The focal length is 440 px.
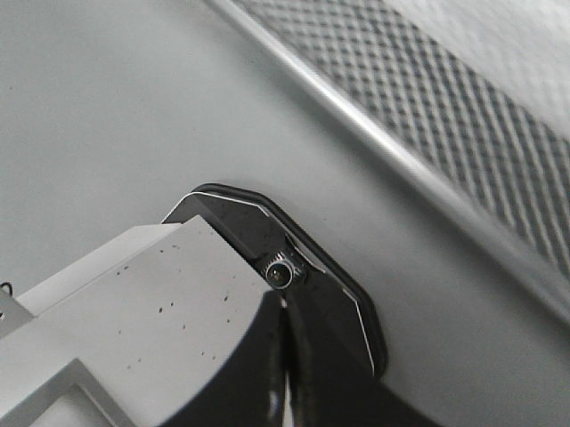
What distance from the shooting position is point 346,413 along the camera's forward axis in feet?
0.20

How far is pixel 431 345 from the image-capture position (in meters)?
0.87

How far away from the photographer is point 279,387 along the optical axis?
2.85 inches

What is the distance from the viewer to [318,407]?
0.06 meters

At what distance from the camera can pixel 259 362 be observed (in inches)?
3.08

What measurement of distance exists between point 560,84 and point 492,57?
0.101ft

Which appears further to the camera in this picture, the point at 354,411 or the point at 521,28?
the point at 521,28

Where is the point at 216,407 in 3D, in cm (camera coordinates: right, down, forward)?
(-1.0, 3.0, 6.5)

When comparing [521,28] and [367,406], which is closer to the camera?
[367,406]

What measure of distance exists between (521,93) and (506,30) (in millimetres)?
29

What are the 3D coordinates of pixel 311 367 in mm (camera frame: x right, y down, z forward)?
(5, 28, 76)

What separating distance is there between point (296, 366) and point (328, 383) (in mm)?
15

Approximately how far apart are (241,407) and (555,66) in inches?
7.82

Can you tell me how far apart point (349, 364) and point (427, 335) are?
2.840 ft

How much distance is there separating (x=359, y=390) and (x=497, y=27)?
187 mm

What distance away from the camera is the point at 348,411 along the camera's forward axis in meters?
0.06

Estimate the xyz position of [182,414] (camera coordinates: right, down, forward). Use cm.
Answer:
(-1.4, 3.0, 6.3)

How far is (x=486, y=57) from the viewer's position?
0.657 feet

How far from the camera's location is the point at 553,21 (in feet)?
0.62

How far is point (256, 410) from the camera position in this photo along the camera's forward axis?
0.06 m
